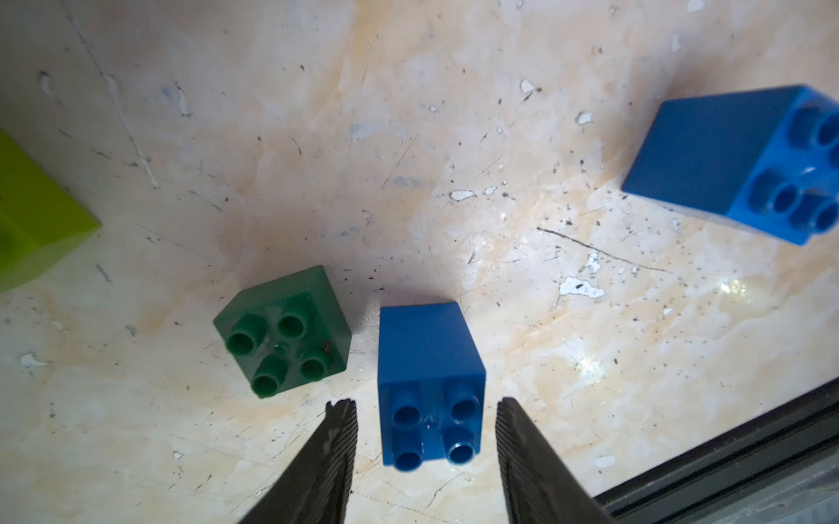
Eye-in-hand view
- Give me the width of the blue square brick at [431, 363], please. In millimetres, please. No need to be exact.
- Approximately 31mm.
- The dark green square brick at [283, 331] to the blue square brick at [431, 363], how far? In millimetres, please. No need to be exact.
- About 47mm, straight-line.
